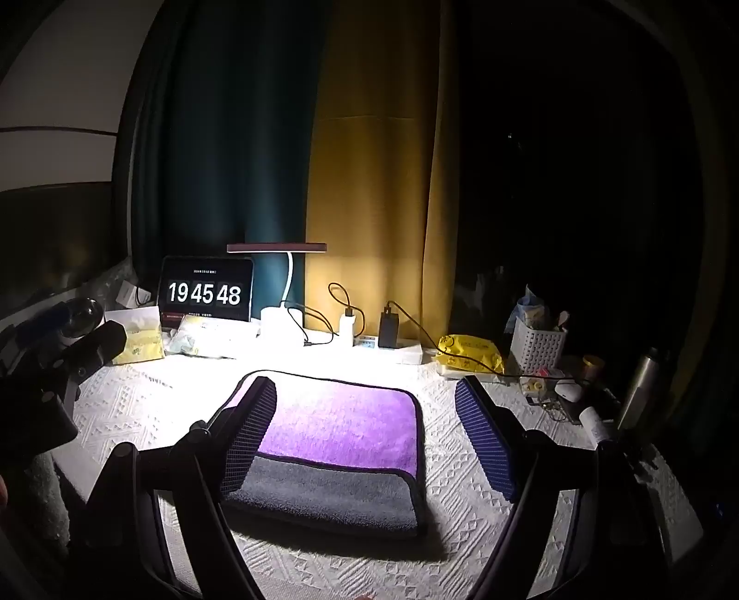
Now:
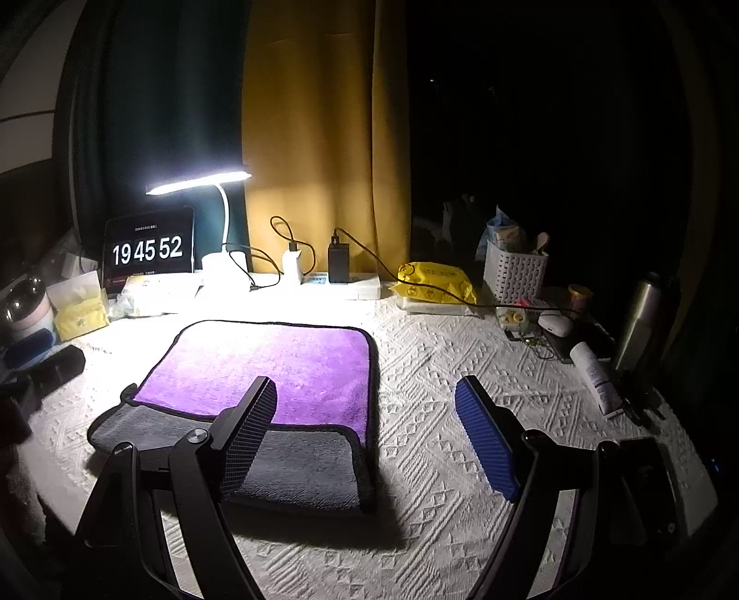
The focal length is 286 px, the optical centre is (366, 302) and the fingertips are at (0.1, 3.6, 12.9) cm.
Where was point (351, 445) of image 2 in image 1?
[408, 484]
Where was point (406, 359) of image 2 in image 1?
[445, 418]
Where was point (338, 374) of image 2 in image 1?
[391, 428]
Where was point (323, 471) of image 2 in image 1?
[386, 503]
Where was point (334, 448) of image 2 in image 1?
[393, 486]
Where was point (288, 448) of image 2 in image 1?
[356, 485]
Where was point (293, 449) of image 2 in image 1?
[360, 486]
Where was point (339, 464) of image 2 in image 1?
[399, 497]
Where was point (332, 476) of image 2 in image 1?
[394, 506]
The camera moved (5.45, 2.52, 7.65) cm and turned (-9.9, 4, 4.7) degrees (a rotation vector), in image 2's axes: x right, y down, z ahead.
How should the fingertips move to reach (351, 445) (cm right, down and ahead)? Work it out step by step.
In image 1: (408, 484)
Lens distortion: too large to triangulate
Estimated depth ~ 22.8 cm
Right of the camera ~ -1.3 cm
Down from the camera ~ 12.6 cm
Offset = (right, down, depth) - fingertips = (-1.3, 12.6, 22.8) - (0.1, 3.6, 12.9) = (-1.4, 9.0, 9.9) cm
Would closing now pinch that exact spot? no
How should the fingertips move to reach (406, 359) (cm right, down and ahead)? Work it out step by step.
In image 1: (445, 418)
Lens distortion: too large to triangulate
Estimated depth ~ 37.0 cm
Right of the camera ~ 5.3 cm
Down from the camera ~ 7.5 cm
Offset = (right, down, depth) - fingertips = (5.3, 7.5, 37.0) - (0.1, 3.6, 12.9) = (5.2, 3.9, 24.1) cm
Would closing now pinch that exact spot? no
